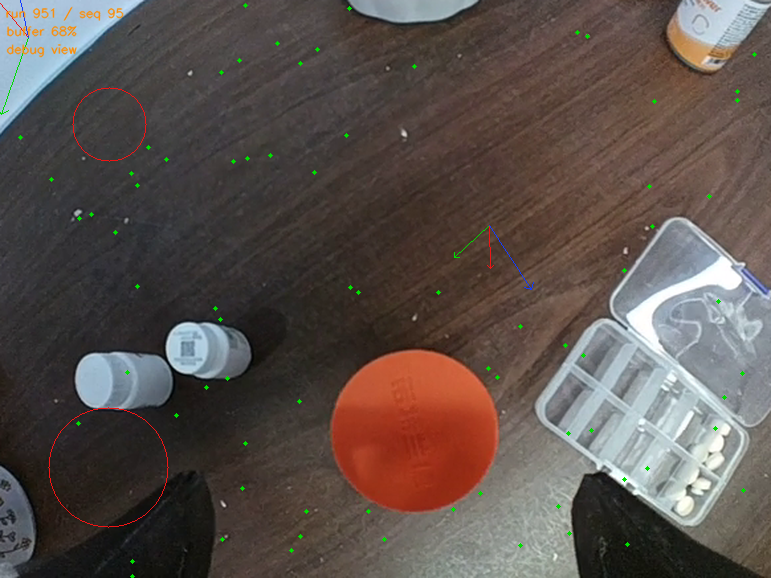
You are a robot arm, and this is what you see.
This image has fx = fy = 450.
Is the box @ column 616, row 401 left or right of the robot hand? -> right
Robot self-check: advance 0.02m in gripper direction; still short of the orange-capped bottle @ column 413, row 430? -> yes
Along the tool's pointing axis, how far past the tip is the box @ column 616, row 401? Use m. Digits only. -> 0.104
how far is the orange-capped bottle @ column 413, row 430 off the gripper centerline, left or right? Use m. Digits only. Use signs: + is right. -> 0.006
